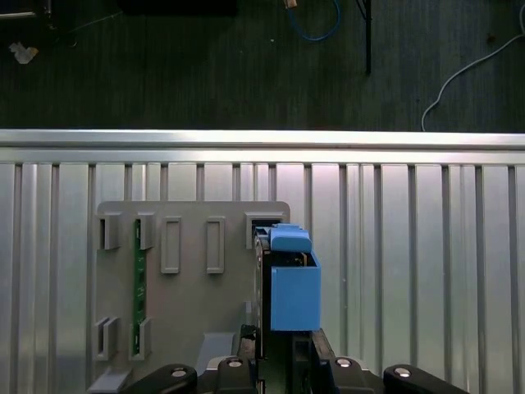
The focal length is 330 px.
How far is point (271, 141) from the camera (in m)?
0.359
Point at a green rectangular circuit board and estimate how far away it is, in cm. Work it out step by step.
Location: (139, 254)
Edges: (139, 220), (139, 352)
Size in pixels = 352 - 220 = 132 px
True size: about 13.3 cm
Depth = focal length * true size / size in pixels = 330 * 13.3 / 132 = 33.2 cm
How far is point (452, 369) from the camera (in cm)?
36.2
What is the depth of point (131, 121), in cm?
116.9
